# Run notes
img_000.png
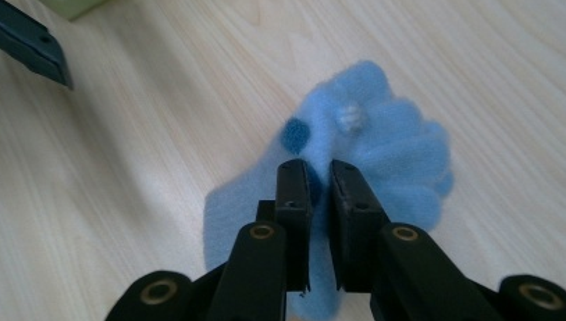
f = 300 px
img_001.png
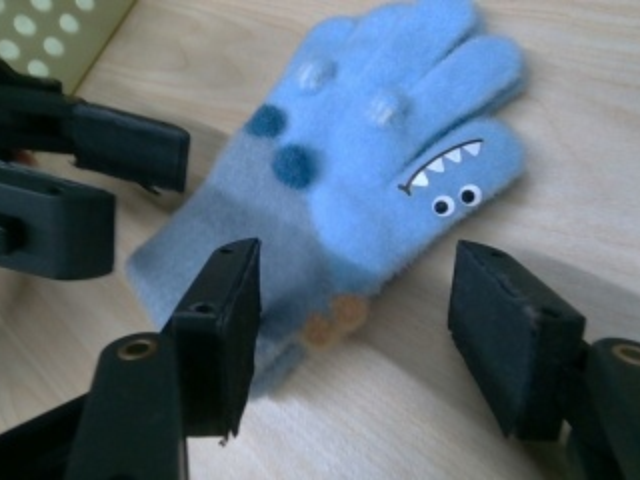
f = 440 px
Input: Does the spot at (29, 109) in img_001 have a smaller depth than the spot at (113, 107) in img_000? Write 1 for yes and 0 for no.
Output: 1
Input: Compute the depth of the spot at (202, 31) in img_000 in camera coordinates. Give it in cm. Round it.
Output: about 21 centimeters
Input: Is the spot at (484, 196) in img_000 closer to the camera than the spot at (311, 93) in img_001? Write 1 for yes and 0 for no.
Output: 0
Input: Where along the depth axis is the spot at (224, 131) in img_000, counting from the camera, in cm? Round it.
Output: about 19 centimeters
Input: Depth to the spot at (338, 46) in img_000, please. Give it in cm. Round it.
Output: about 19 centimeters
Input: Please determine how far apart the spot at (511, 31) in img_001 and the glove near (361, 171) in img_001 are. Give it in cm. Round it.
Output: about 7 centimeters
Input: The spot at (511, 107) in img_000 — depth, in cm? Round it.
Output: about 17 centimeters
